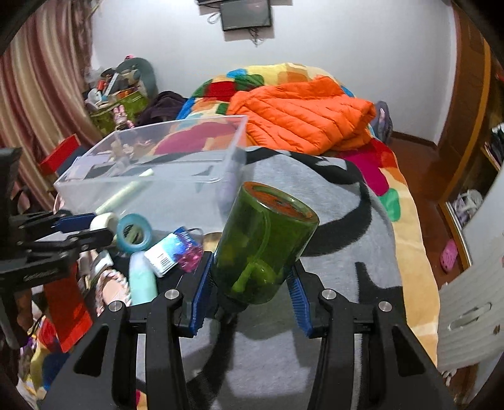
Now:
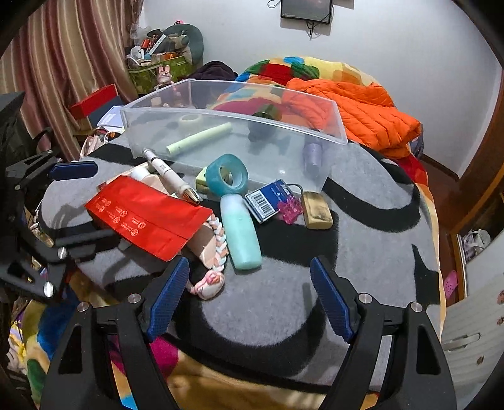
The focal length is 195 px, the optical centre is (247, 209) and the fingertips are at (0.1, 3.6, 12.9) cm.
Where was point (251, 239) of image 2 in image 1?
[148, 295]
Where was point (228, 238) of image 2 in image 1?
[132, 296]
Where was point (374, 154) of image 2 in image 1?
[306, 160]
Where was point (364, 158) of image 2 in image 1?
[293, 169]
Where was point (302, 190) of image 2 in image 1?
[203, 234]
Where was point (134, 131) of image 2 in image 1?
[70, 200]
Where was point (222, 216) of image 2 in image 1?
[129, 275]
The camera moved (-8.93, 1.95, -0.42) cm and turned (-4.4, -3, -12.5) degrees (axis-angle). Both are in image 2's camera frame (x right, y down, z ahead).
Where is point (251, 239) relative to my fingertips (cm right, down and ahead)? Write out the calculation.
In image 1: (148, 295)
Lens distortion: too large to triangulate
Depth by eye ~ 14.7 cm
Right of the camera = (x - centre x) * depth / focal length = (251 - 247) * 14.7 / 195 = 0.3 cm
Down from the camera = (y - centre y) * depth / focal length = (239 - 209) * 14.7 / 195 = 2.3 cm
Offset = (right, down, depth) - fingertips = (0.3, 2.3, 14.7) - (0.1, 3.6, 12.9) = (0.2, -1.3, 1.8) cm
Between the fingers? no
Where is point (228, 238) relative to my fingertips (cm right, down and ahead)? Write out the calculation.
In image 1: (132, 296)
Lens distortion: too large to triangulate
Depth by eye ~ 14.7 cm
Right of the camera = (x - centre x) * depth / focal length = (228 - 247) * 14.7 / 195 = -1.4 cm
Down from the camera = (y - centre y) * depth / focal length = (238 - 209) * 14.7 / 195 = 2.2 cm
Offset = (right, down, depth) - fingertips = (-1.4, 2.2, 14.7) - (0.1, 3.6, 12.9) = (-1.5, -1.4, 1.8) cm
Between the fingers? no
